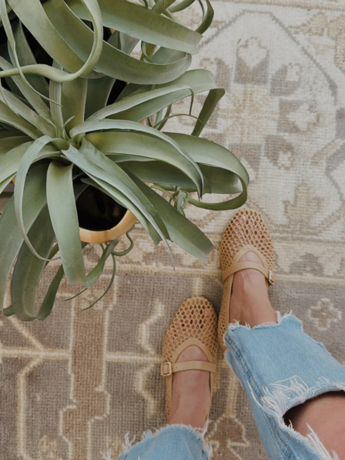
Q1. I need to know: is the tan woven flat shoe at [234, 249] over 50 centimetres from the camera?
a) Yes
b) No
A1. a)

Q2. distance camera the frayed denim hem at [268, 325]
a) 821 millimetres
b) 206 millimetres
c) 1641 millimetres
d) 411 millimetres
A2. a)

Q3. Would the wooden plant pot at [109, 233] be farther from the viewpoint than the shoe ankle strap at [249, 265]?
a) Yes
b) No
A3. b)

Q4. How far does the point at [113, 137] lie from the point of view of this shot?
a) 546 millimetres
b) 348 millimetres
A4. a)

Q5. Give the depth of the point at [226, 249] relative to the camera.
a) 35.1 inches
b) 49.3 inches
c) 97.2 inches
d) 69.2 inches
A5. a)

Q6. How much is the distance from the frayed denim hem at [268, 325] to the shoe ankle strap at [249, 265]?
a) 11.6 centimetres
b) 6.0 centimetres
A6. a)

